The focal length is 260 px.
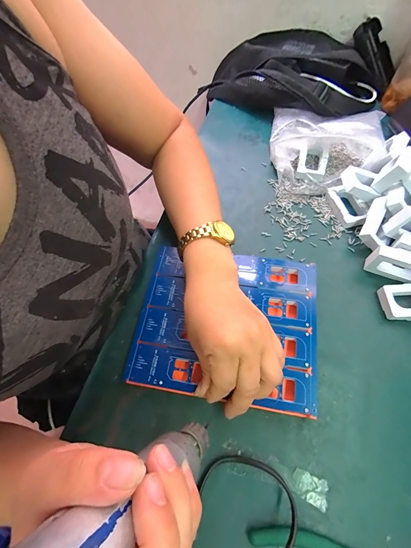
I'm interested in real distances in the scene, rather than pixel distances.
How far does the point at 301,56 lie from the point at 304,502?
647 mm

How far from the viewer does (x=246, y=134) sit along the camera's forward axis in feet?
1.505

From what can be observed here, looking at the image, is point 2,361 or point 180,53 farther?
point 180,53

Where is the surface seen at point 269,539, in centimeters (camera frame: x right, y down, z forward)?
(5.2, 21.7, 21.4)

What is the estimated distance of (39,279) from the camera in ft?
0.569

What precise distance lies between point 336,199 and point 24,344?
1.271ft

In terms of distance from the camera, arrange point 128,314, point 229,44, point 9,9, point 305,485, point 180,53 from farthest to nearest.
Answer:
1. point 180,53
2. point 229,44
3. point 128,314
4. point 305,485
5. point 9,9

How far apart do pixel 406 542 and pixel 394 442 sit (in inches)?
2.78

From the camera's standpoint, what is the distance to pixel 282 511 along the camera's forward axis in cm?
22.8

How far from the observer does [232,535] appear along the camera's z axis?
8.96 inches

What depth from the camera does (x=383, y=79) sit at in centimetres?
49.6

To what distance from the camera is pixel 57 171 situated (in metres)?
0.178

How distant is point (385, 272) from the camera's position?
0.313 m

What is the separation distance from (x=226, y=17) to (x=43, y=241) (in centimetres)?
56.8

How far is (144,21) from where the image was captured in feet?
1.787

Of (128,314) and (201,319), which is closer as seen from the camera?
(201,319)

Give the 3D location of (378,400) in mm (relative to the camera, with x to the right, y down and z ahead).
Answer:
(172, 126, 260)

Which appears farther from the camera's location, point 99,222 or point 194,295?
point 194,295

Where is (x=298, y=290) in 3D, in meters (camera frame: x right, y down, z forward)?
(0.106, 0.019, 0.299)

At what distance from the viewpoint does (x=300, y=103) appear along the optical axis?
43.5 cm

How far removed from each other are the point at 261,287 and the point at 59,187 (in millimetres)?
218

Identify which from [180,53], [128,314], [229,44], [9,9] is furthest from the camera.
[180,53]
